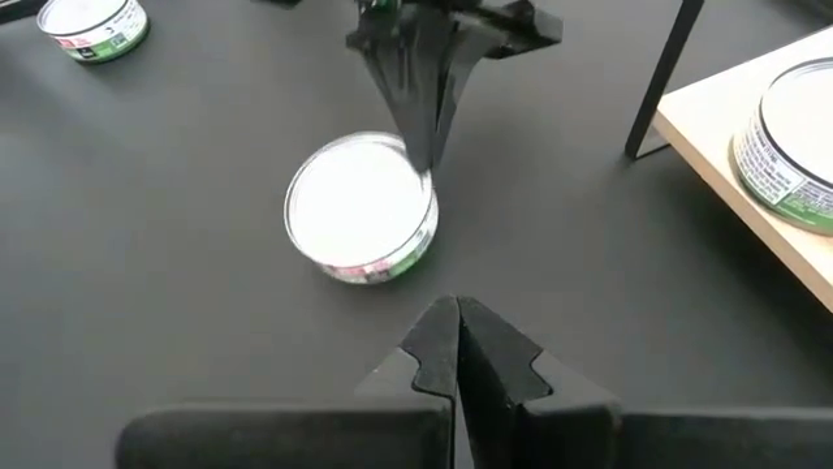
teleop here, will the tin @ (359, 203) fit between the pads at 30mm open? Reply YES or NO. NO
what is distance of the tin @ (359, 203) to the camera 245mm
